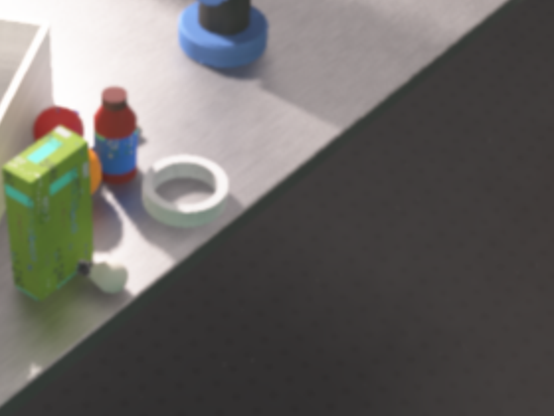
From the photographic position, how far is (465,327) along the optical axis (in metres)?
2.230

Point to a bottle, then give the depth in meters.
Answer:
(115, 137), 1.419 meters

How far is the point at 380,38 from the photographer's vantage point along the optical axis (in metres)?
1.723

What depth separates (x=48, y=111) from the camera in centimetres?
146.8

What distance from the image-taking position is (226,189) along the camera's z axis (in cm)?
143.6

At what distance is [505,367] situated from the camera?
2.168m

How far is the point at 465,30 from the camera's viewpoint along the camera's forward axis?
5.746 feet
